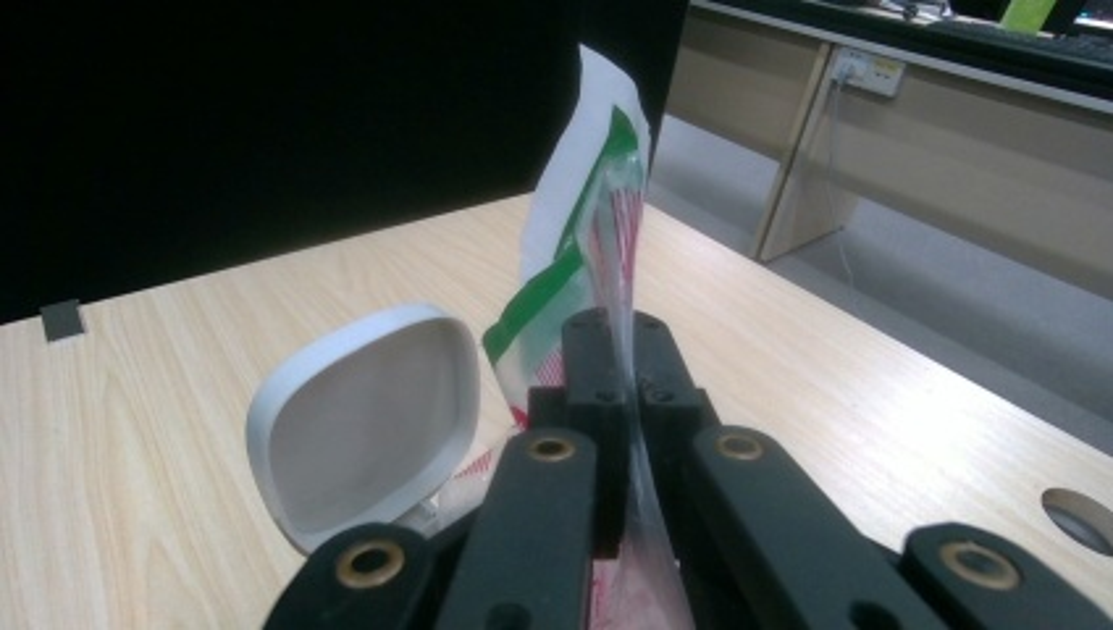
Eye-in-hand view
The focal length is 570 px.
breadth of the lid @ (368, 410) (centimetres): 7.7
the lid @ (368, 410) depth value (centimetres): 16.9
